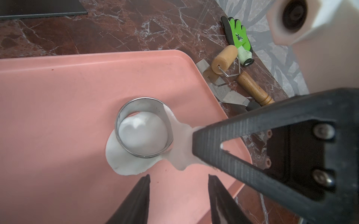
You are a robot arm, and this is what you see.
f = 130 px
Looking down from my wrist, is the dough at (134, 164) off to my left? Yes.
